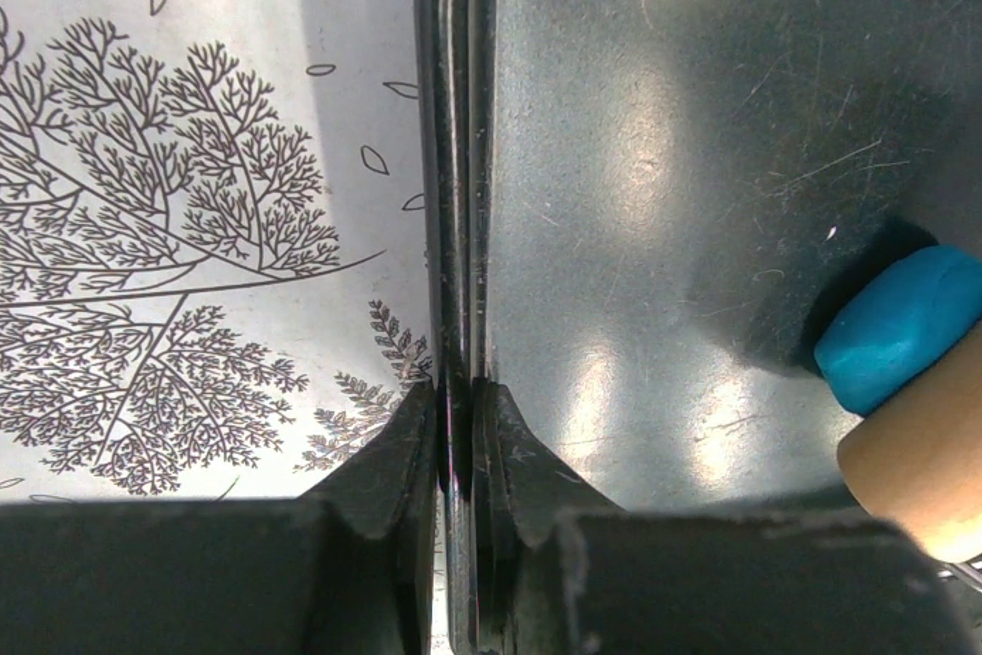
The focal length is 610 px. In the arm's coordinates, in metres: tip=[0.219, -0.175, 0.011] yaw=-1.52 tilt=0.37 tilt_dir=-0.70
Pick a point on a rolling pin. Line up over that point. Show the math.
Rolling pin: pixel (955, 457)
Going straight down, the gripper lands at: (459, 388)
Error right in the picture ≈ 0.106 m
Error up in the picture ≈ -0.005 m
Picture right, in the arm's axes = (cos(yaw), sin(yaw)) = (cos(-1.52), sin(-1.52)) = (0.051, -0.999)
Picture up, in the arm's axes = (-sin(yaw), cos(yaw)) = (0.999, 0.051)
Move = error right * picture right + error up * picture up = 0.106 * (0.051, -0.999) + (-0.005) * (0.999, 0.051) = (0.000, -0.106) m
Goal = tip + move = (0.219, -0.175) + (0.000, -0.106) = (0.219, -0.281) m
Length of the move = sqrt(0.000^2 + (-0.106)^2) = 0.106 m
Lined up to begin with (within 0.02 m)? 0.106 >= 0.02, so no
